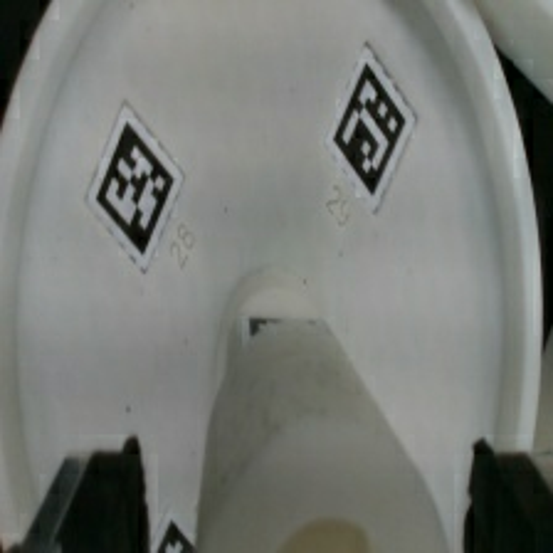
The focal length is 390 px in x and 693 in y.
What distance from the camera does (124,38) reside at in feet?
0.457

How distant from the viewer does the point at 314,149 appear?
0.148 m

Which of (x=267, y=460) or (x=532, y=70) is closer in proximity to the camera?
(x=267, y=460)

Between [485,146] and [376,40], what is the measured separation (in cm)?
4.7

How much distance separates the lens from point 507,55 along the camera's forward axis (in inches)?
5.90

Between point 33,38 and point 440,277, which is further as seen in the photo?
point 440,277

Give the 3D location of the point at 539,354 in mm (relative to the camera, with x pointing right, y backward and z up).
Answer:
(99, -150, -18)

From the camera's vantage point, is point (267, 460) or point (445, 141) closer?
point (267, 460)

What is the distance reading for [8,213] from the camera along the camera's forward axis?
0.133 m

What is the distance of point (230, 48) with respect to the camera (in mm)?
142

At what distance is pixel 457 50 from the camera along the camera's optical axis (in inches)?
5.54

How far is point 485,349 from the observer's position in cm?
15.9

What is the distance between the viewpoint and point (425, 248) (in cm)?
15.4

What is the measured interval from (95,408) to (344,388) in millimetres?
117

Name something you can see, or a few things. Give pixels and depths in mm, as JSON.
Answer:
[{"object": "leg", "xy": [309, 408], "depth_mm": 60}, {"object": "disc", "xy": [248, 112], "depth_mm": 145}]

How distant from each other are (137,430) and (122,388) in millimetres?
11

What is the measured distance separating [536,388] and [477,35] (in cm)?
8.0

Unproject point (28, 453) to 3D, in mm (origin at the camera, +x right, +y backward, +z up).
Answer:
(-94, -146, -38)
